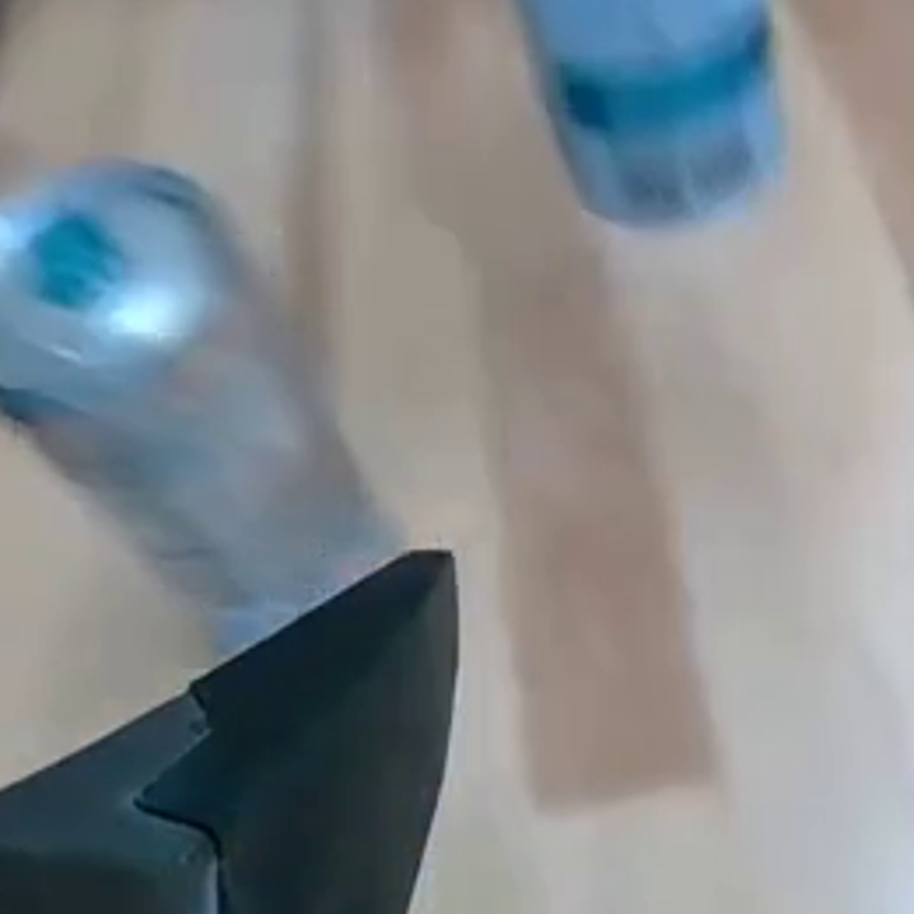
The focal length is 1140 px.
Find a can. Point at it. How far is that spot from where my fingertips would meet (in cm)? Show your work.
Where the fingertips would meet: at (731, 607), depth ≈ 10.9 cm
Can: at (103, 320), depth ≈ 19.0 cm
Forward = object depth - fingertip depth = 19.0 - 10.9 = 8.1 cm
Right of the fingertips ≈ -9.7 cm
Down from the fingertips ≈ -3.4 cm
Total distance = √(forward² + right² + down²) = √(8.1² + (-9.7)² + (-3.4)²) = 13.1 cm
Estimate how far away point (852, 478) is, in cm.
31.0
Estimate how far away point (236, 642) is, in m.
0.269
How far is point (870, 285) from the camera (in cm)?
34.7
